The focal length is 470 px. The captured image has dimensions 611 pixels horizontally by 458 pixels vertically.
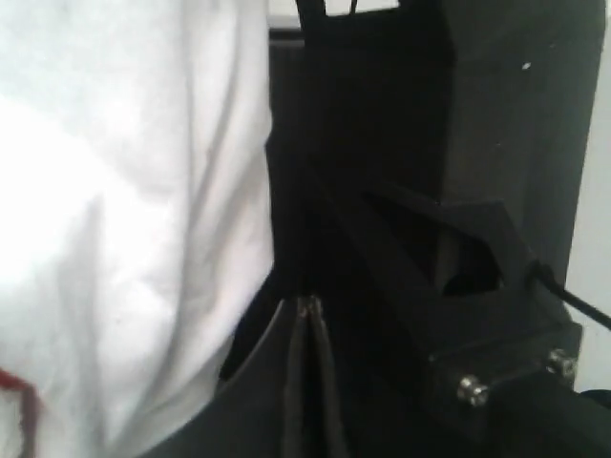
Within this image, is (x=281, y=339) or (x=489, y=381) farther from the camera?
(x=489, y=381)

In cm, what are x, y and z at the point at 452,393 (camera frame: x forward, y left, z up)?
(14.6, -4.6, -5.7)

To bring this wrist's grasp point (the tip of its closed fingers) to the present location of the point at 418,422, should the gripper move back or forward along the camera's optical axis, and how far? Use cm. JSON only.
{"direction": "back", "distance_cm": 5.3}

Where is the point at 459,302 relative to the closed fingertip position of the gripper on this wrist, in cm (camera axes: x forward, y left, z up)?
(5.5, -5.6, -0.3)

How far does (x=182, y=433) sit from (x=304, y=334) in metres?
0.036

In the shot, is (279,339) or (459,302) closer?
(279,339)

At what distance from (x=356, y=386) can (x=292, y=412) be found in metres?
0.013

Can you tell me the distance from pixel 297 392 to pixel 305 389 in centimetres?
1.2

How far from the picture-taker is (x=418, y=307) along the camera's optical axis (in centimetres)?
16.8

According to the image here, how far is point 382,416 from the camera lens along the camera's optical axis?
6.8 centimetres

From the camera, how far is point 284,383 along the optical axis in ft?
0.256

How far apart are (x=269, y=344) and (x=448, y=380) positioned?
8.0 centimetres

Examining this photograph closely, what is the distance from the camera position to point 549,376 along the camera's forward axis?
6.17 inches

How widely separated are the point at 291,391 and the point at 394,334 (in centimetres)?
9.6

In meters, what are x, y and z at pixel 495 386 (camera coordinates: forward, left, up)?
(0.146, -0.059, -0.055)

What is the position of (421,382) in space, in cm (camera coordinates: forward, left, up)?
(15.2, -3.8, -5.6)

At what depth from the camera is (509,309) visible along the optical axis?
17.9 centimetres

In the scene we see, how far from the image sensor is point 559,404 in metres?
0.147

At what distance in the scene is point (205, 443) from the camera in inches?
2.39

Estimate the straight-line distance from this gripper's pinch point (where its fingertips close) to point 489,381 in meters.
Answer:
0.066

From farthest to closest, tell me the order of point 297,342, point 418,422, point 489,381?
1. point 489,381
2. point 297,342
3. point 418,422

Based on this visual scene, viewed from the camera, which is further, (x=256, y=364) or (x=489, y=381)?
(x=489, y=381)

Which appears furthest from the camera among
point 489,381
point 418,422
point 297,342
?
point 489,381

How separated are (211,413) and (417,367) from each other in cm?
10.0

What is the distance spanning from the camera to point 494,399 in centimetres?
14.5

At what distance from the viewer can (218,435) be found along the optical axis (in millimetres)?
63
